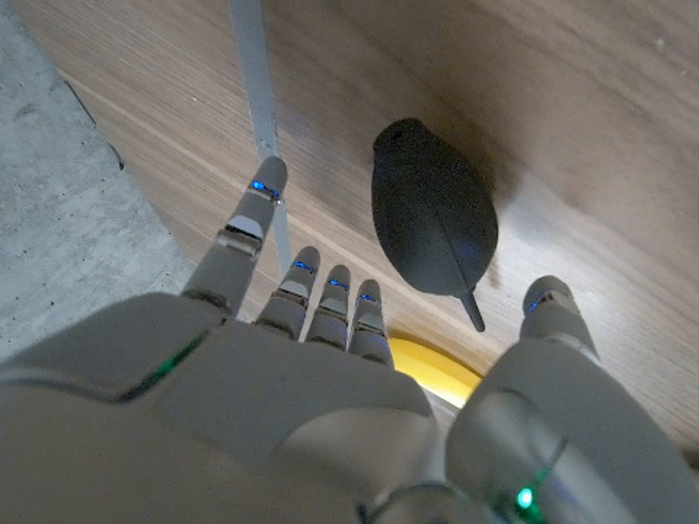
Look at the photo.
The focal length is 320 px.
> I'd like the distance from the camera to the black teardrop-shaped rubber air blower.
4.8 inches.
